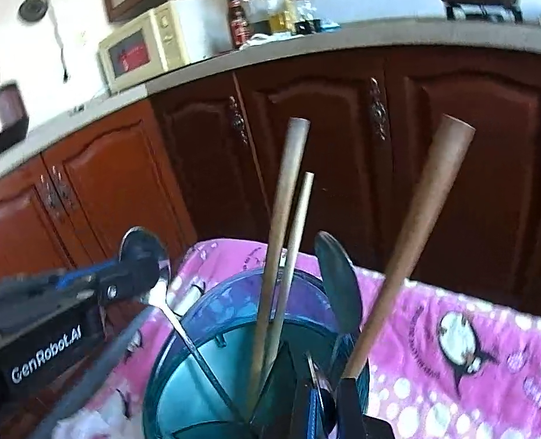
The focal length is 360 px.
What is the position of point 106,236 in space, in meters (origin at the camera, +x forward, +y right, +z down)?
(1.088, -0.536, 0.032)

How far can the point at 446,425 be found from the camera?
0.206m

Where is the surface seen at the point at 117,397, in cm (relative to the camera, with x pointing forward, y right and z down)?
(30.8, -16.1, 16.8)

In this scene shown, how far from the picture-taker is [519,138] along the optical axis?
597 mm

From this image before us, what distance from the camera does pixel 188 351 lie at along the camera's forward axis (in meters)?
0.198

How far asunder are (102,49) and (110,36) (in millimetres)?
89

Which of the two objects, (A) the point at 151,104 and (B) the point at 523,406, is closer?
(B) the point at 523,406

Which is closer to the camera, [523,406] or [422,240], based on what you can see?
[422,240]

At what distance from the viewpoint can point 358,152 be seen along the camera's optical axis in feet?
2.785

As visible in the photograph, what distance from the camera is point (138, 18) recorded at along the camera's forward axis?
1206 mm

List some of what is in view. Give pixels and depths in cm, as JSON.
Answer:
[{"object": "wooden handle", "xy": [422, 211], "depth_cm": 10.7}, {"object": "metal spoon", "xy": [186, 339], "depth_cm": 19.2}, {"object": "crumpled white tissue", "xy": [78, 438], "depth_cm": 24.4}, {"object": "round blue utensil holder", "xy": [177, 374], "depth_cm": 18.9}, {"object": "dark teal spoon", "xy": [339, 281], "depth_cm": 15.6}]

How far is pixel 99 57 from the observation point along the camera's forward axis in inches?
57.74

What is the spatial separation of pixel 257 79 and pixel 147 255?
0.817 m

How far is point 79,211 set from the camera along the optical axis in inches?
39.45

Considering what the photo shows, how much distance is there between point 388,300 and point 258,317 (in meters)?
0.091

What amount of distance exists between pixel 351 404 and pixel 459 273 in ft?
2.893

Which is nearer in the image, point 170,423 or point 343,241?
point 170,423

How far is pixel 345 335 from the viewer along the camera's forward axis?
0.530 ft
